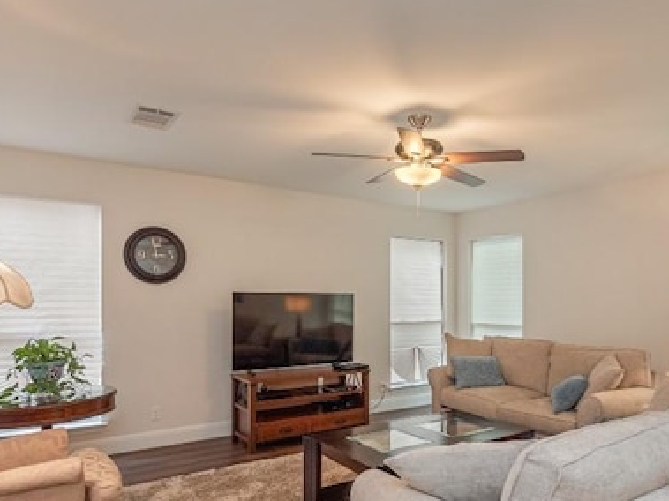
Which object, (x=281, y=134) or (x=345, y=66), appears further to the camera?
(x=281, y=134)

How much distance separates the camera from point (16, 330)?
432cm

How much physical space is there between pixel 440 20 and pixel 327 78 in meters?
0.79

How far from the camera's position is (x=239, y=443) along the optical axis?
460 cm

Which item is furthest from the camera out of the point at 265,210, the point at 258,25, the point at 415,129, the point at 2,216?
the point at 265,210

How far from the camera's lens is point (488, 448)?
5.10 ft

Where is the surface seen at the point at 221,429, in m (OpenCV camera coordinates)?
(-1.09, 1.82, 4.90)

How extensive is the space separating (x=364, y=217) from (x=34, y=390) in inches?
143

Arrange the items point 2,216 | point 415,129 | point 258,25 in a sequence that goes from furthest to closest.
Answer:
point 2,216 > point 415,129 > point 258,25

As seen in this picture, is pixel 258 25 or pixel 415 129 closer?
pixel 258 25

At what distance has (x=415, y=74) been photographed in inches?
107

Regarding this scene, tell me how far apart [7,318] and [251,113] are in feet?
8.79

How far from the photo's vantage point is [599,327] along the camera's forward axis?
464 cm

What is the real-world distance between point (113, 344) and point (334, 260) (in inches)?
92.8

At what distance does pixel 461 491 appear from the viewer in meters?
1.49

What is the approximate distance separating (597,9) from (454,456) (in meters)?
1.93

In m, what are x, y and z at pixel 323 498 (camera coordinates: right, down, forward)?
(-0.06, 1.58, 2.95)

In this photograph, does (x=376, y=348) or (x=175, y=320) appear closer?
(x=175, y=320)

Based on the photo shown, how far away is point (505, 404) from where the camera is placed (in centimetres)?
393

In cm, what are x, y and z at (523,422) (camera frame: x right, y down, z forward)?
(159, 144, 371)

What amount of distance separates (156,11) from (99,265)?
2859 millimetres

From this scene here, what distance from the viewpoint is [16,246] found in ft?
14.4

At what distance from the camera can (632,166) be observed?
411 cm
